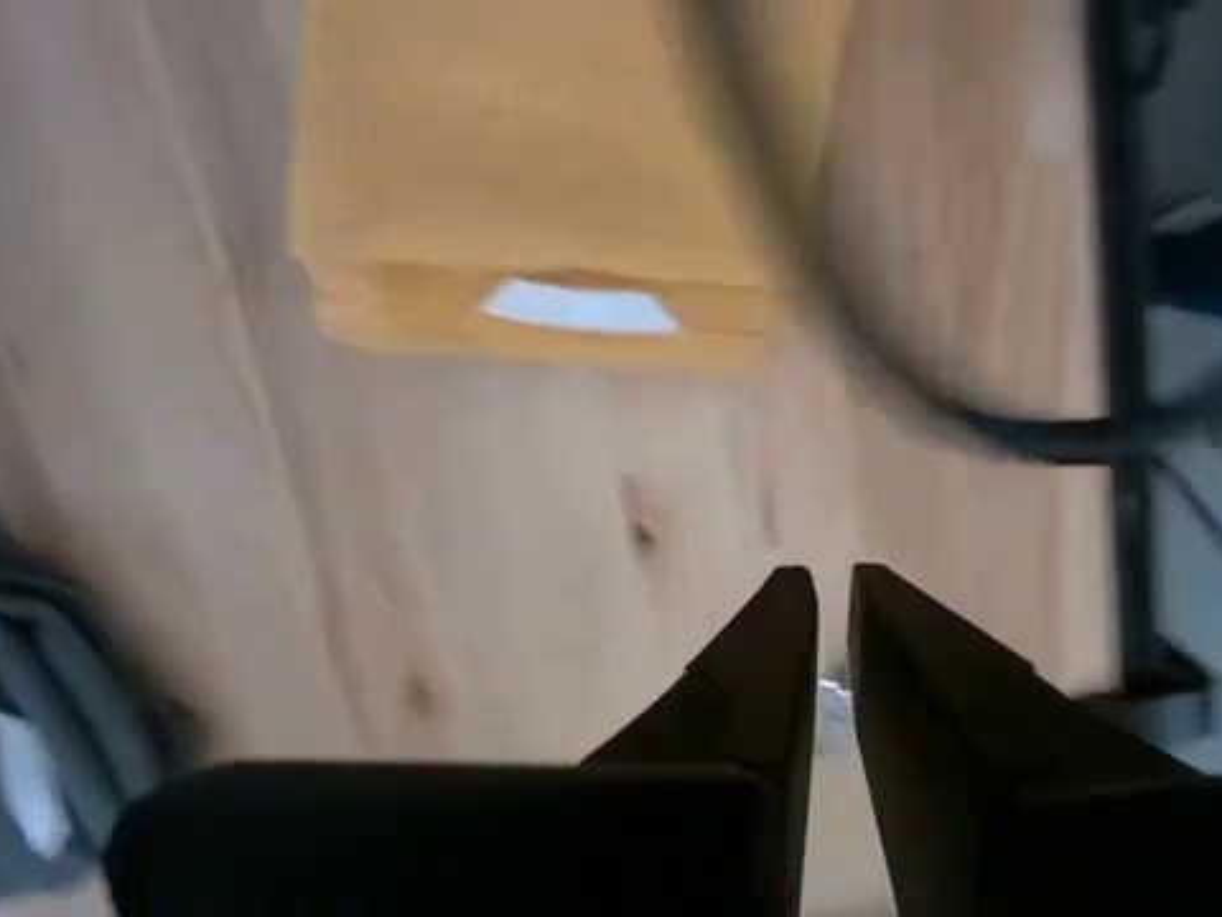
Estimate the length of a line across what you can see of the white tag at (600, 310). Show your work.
Actual size ≈ 6.8 cm
Edges: (488, 299), (670, 317)
Size in the image = √((670 - 488)² + (317 - 299)²) = 183 px
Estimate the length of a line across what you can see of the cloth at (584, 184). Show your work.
Actual size ≈ 16.1 cm
Edges: (294, 184), (742, 184)
Size in the image = 742 - 294 = 448 px
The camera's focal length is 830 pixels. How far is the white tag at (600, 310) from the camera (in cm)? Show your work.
Distance = focal length × actual size / size in the image = 830 × 6.8 / 183 = 30.8 cm
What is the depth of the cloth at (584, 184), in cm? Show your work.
Distance = focal length × actual size / size in the image = 830 × 16.1 / 448 = 29.8 cm
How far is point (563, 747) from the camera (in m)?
0.35
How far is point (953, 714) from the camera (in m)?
0.07
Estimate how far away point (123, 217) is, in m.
0.29
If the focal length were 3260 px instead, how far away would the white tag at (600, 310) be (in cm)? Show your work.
Distance = focal length × actual size / size in the image = 3260 × 6.8 / 183 = 121.1 cm
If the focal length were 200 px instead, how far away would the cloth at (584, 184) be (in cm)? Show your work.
Distance = focal length × actual size / size in the image = 200 × 16.1 / 448 = 7.2 cm
